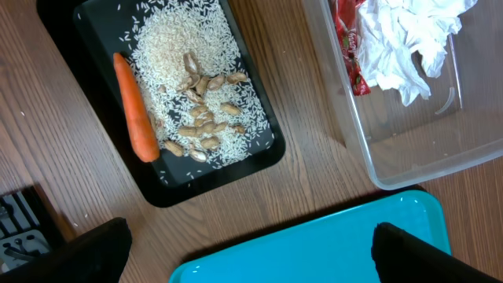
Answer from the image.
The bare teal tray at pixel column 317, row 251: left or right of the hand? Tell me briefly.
Right.

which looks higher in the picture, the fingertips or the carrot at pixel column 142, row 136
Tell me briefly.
In the picture, the carrot at pixel column 142, row 136 appears higher than the fingertips.

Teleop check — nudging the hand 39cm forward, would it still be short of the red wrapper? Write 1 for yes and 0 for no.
0

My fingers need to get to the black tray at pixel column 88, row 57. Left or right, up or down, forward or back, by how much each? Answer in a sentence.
That's 19.6cm to the left, 3.0cm up and 24.3cm forward.

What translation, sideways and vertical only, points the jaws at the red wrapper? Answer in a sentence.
Adjust 9.5cm to the right and 7.7cm up.

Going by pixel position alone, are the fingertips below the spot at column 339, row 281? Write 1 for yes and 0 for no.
0.

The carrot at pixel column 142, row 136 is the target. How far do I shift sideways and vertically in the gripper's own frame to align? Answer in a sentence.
The alignment correction needed for the carrot at pixel column 142, row 136 in the end effector's frame is 13.3cm to the left and 5.7cm down.

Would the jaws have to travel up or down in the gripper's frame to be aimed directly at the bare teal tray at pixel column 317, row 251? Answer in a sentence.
In the gripper's frame, pointing straight at the bare teal tray at pixel column 317, row 251 requires the gripper to move down.

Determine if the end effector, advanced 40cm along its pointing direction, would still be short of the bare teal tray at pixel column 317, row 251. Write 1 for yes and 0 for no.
0

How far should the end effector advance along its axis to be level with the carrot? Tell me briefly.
Still 20.9cm.

